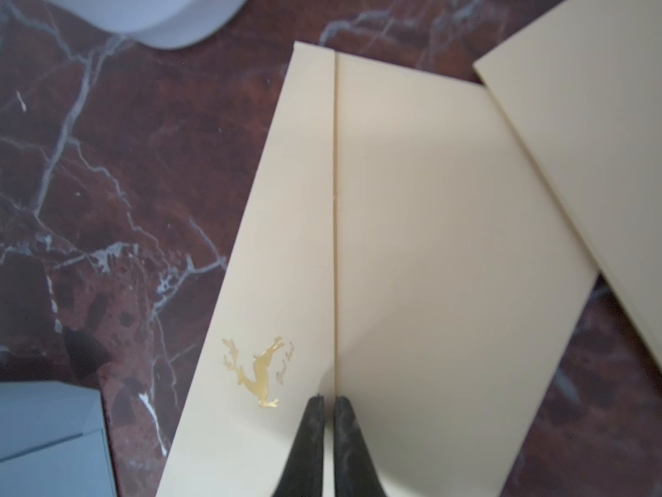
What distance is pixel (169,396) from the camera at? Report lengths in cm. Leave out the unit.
11.8
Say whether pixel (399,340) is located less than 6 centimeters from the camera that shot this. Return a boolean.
False
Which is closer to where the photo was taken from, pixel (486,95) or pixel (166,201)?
pixel (486,95)
